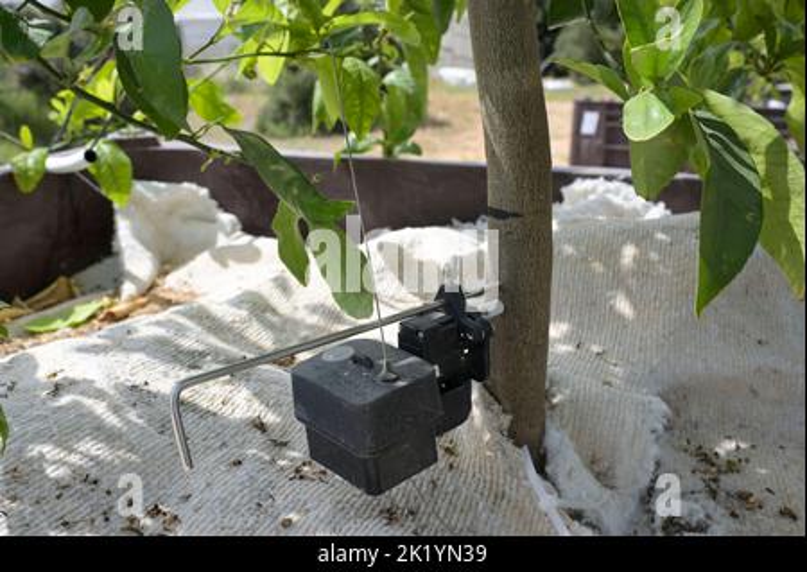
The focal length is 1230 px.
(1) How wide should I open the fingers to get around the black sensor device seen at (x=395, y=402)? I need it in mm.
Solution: Somewhere near 83 mm.
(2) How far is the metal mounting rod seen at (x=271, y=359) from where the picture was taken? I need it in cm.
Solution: Somewhere near 69.0 cm.
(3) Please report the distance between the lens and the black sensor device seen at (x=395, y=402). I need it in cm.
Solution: Maybe 67.1 cm.
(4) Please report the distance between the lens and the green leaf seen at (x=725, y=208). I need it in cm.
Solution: Somewhere near 59.4 cm.
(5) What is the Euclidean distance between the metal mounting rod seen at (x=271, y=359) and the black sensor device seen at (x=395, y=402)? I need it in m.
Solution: Approximately 0.076 m.
